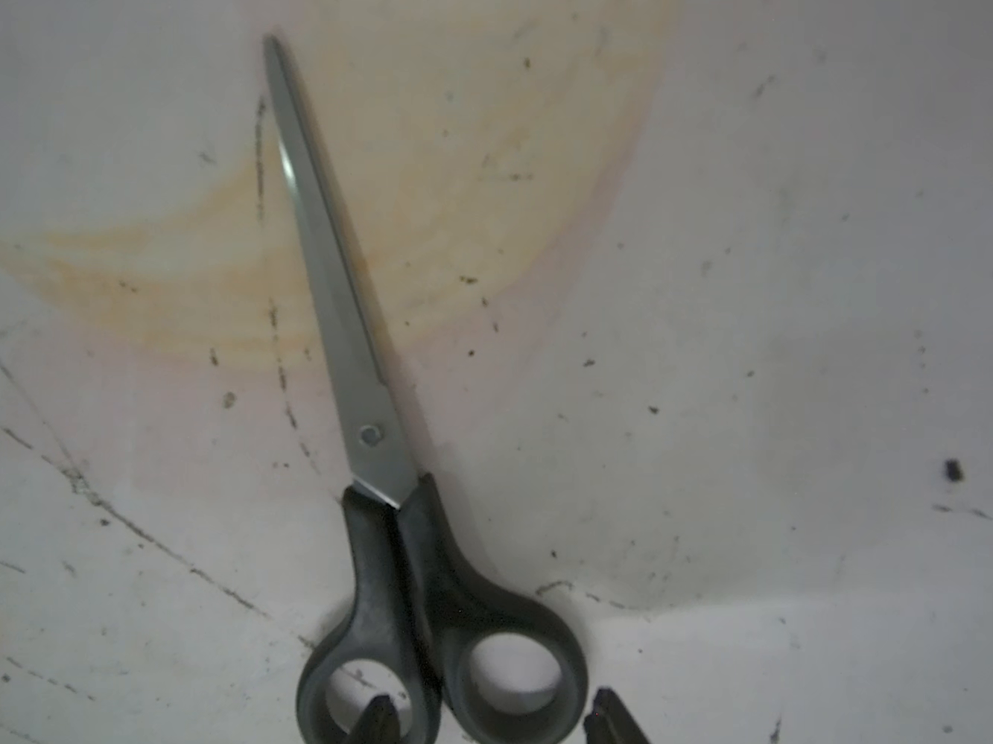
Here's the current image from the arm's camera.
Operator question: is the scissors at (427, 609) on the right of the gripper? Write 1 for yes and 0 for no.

0

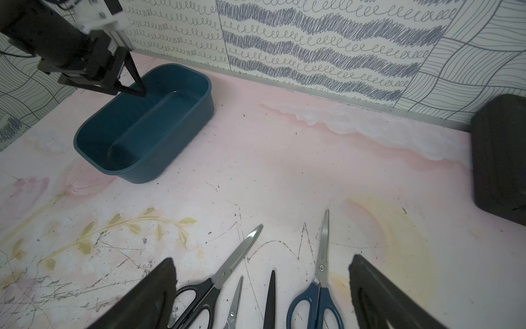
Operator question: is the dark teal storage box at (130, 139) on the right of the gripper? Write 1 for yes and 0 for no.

0

